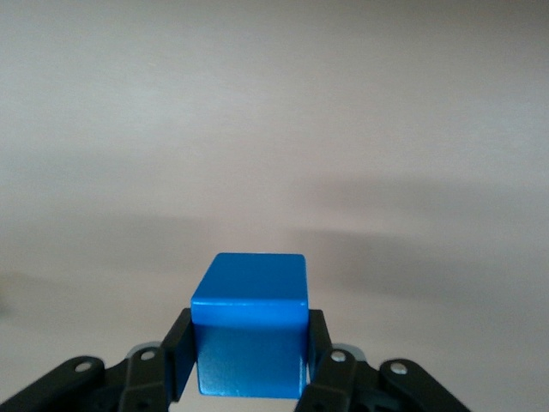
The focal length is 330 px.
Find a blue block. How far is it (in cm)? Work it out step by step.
Location: (250, 336)
Edge pixels: (193, 326), (308, 326)
Apparent size = 308 - 193 = 115 px
True size ~ 4.8 cm
Depth = focal length * true size / apparent size = 330 * 4.8 / 115 = 13.8 cm
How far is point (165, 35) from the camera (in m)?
0.313
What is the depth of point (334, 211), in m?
0.331
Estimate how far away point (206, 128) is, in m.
0.326
